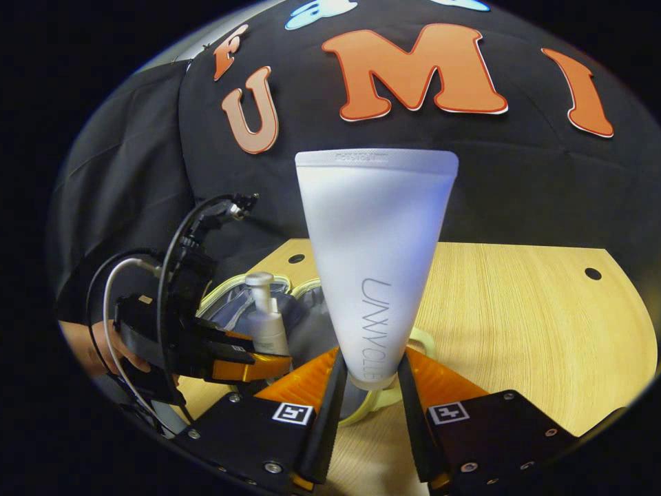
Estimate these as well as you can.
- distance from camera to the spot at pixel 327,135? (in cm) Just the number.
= 47.9
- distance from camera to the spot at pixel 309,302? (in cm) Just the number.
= 41.9
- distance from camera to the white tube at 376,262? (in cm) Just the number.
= 6.6
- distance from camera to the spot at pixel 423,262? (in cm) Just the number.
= 6.6
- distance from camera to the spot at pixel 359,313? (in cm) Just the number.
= 8.2
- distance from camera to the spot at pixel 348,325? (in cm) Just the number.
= 9.0
